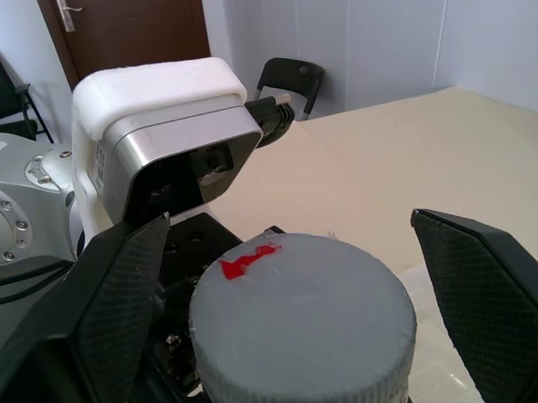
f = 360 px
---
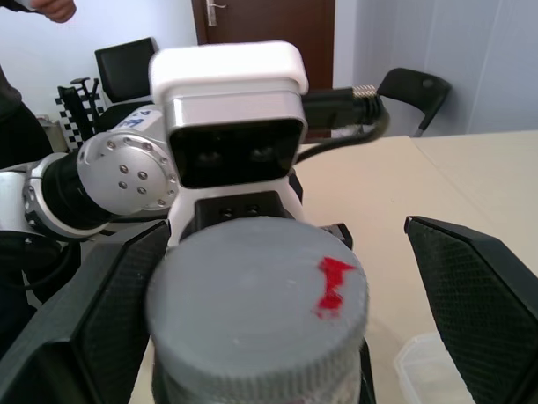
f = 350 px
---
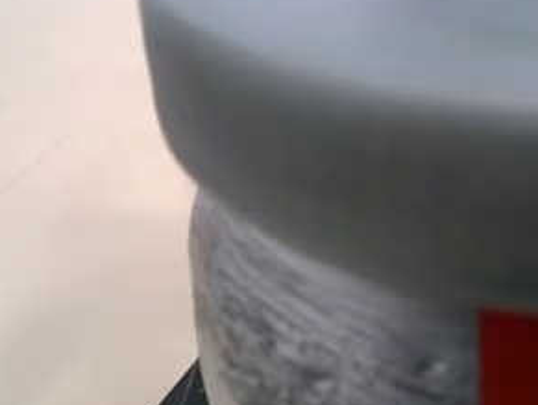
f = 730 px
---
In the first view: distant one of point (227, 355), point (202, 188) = point (202, 188)
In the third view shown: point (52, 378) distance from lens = 272 millimeters
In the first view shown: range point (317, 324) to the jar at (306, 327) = 3 millimeters
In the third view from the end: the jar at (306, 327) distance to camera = 72 millimeters
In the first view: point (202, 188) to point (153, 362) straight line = 56 millimeters
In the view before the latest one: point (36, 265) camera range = 254 millimeters
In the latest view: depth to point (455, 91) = 52 millimeters
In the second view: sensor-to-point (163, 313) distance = 71 millimeters
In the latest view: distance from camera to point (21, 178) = 389 millimeters
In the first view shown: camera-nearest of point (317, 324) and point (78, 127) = point (317, 324)
